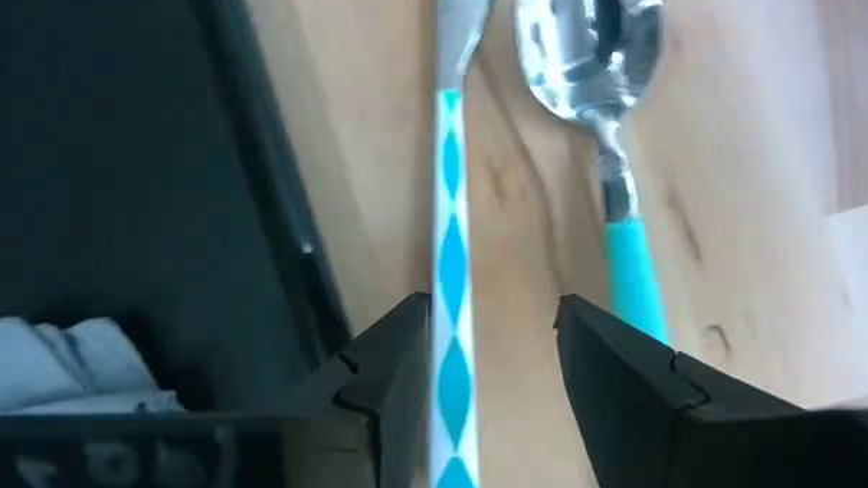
Input: If a cursor that belongs on the spoon at <612, 113> sat on the knife at <451, 228> instead, which way would it be off, left or right?
Output: Left
Input: Right or left: which direction should I push the spoon at <612, 113> to close its gap with the photo's centre line?
Output: Left
Input: With image rows numbered from the top starting at zero, is the row number of the spoon at <612, 113> larger than that of the knife at <451, 228>?
Output: No
